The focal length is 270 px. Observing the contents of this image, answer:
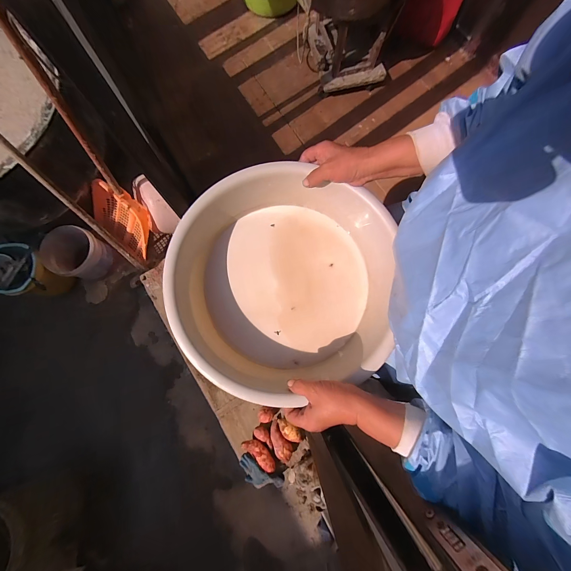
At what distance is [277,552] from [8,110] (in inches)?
90.58

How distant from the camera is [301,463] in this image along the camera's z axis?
1161 mm

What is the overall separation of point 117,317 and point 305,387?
1.615 m

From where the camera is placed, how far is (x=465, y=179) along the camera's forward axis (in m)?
0.219

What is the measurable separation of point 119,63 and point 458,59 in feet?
6.148

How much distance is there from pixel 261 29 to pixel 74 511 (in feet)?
9.186

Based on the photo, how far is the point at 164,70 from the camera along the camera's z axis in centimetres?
136.5

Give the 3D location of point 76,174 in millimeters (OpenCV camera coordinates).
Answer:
(-976, -517, 1245)

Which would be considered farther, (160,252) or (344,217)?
(160,252)

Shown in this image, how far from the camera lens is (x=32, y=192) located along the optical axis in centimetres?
108.6

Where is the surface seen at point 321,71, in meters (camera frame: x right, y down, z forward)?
(0.205, -1.213, 1.510)

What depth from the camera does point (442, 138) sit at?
337mm

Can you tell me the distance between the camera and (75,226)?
1.398 metres

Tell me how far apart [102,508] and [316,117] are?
7.493ft

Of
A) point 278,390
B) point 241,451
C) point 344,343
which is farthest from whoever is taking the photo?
point 241,451

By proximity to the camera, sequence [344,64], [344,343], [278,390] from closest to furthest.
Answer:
1. [278,390]
2. [344,343]
3. [344,64]

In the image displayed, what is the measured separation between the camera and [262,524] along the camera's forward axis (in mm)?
1323

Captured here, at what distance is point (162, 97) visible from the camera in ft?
4.313

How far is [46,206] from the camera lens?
3.901ft

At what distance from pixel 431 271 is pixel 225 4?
2.394 m

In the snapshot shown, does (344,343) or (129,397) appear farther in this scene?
(129,397)

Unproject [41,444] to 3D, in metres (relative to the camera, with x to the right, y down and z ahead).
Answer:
(-1.384, 0.902, 1.511)

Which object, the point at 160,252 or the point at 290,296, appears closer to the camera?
the point at 290,296
